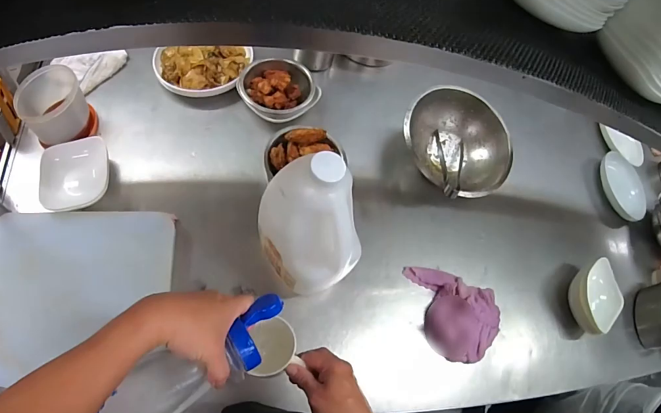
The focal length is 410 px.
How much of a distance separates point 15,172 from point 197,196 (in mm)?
451

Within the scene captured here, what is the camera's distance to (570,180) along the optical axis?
40.45 inches

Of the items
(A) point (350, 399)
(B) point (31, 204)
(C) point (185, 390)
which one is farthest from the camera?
(B) point (31, 204)

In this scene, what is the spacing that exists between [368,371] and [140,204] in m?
0.541

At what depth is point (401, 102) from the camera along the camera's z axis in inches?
39.18

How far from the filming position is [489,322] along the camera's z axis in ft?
2.422

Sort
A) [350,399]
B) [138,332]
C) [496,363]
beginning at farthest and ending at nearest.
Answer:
[496,363] > [350,399] > [138,332]

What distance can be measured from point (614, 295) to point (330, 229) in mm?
801

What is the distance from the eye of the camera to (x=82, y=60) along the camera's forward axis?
0.835m

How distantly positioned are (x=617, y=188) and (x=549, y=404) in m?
0.705

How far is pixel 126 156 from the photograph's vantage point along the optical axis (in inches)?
31.50

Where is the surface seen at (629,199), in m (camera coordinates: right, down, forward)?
(0.987, -0.082, 1.060)

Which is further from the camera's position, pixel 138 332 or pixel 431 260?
pixel 431 260

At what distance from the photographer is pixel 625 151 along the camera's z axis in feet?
3.795

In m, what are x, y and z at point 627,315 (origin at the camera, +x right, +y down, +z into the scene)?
(0.890, 0.255, 0.922)

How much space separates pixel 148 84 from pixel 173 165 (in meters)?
0.232

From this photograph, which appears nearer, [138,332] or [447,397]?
[138,332]

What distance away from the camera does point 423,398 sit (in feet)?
2.276

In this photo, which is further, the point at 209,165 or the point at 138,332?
the point at 209,165

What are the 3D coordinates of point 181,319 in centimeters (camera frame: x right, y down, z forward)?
(-13.8, 10.3, 34.6)

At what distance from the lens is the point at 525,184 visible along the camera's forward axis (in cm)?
96.0

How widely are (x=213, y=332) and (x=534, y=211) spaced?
0.868m

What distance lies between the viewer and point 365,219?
2.705 feet
